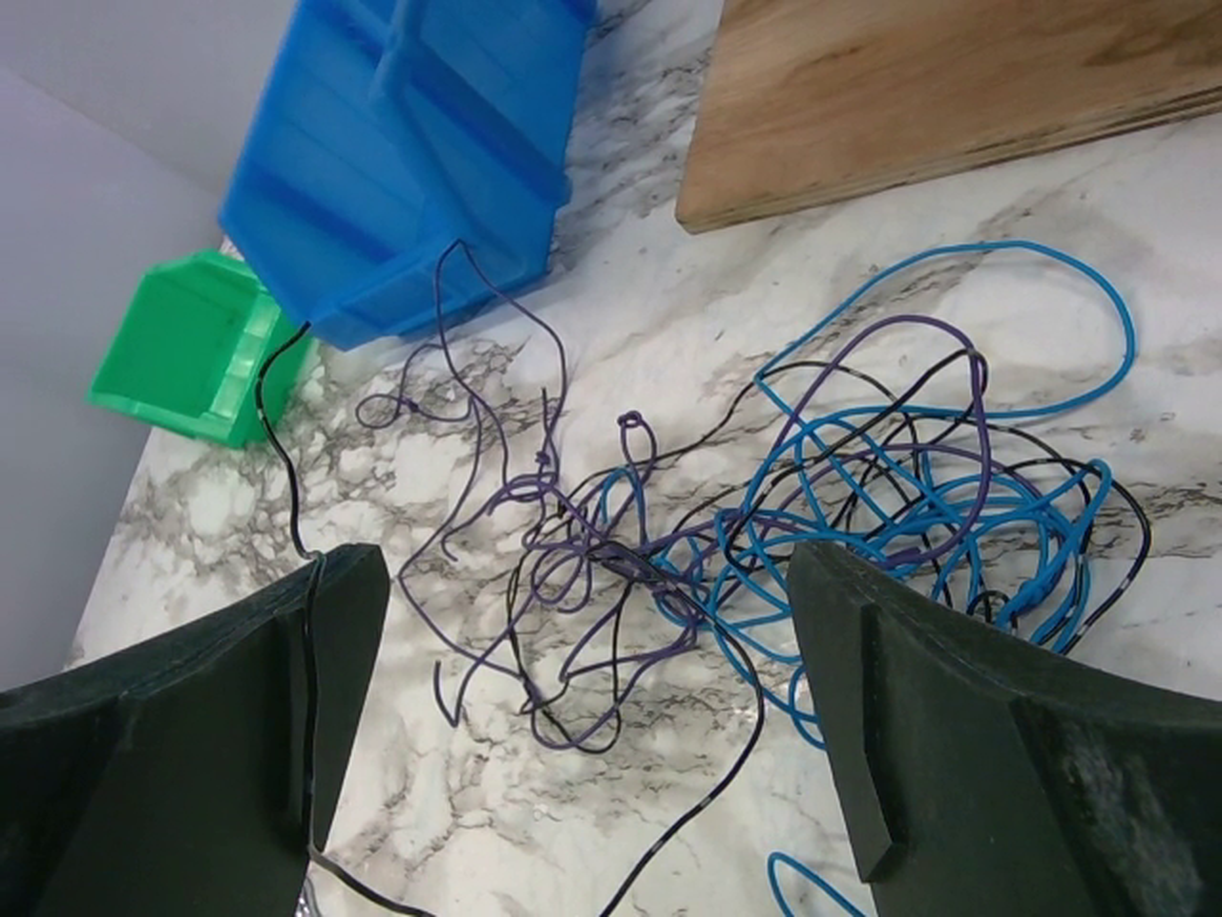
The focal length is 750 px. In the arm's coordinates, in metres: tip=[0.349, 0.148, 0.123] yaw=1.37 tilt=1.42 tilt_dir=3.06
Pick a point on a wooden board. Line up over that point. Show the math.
Wooden board: pixel (917, 115)
Going straight down, the gripper lands at: (820, 666)
Error right in the picture ~ 0.072 m
Error up in the picture ~ 0.172 m
Picture right, in the arm's axes = (cos(yaw), sin(yaw)) = (cos(1.37), sin(1.37)) = (0.199, 0.980)
Picture up, in the arm's axes = (-sin(yaw), cos(yaw)) = (-0.980, 0.199)
Move = error right * picture right + error up * picture up = 0.072 * (0.199, 0.980) + 0.172 * (-0.980, 0.199) = (-0.154, 0.105) m
Target = tip + move = (0.349, 0.148) + (-0.154, 0.105) = (0.195, 0.253) m
Length of the move = sqrt((-0.154)**2 + 0.105**2) = 0.186 m
Lined up to begin with (within 0.02 m)? 0.186 >= 0.02, so no
